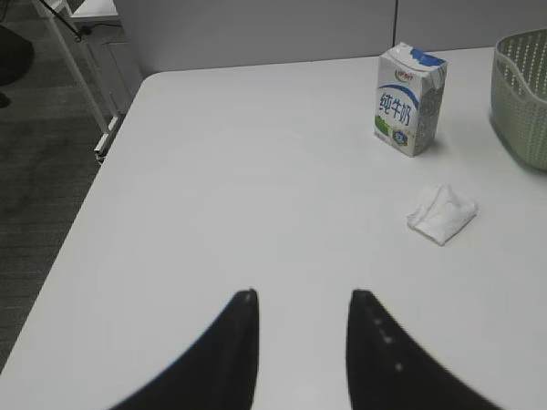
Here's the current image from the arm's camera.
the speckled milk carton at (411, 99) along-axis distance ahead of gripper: 35.6 cm.
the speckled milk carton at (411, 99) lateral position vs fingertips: Right: 11.2 cm.
